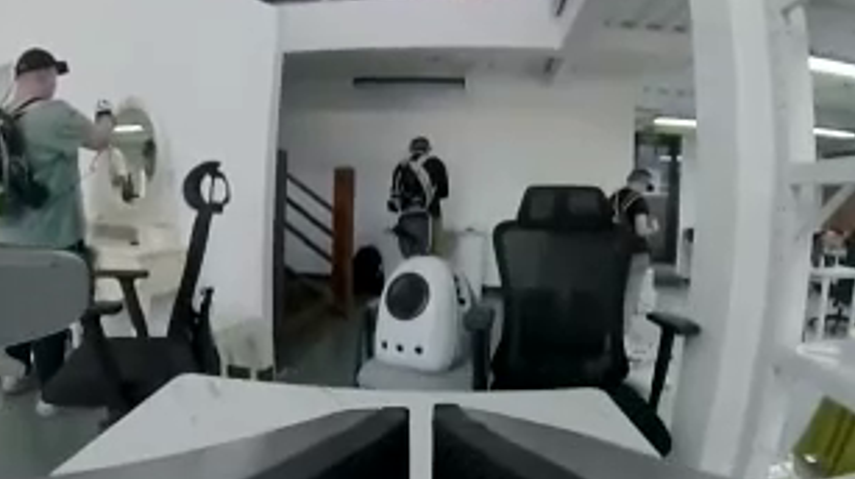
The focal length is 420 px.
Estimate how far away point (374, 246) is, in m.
4.61
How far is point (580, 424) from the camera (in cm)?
52.2
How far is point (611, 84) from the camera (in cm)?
442.5
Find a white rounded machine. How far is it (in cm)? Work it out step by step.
Position in the image: (416, 313)
Opposite edges: (417, 257), (417, 368)
Size in pixels = 368 - 257 = 111 px
True size ≈ 39.1 cm
Distance from the camera = focal length · true size / size in pixels = 420 · 39.1 / 111 = 147.9 cm
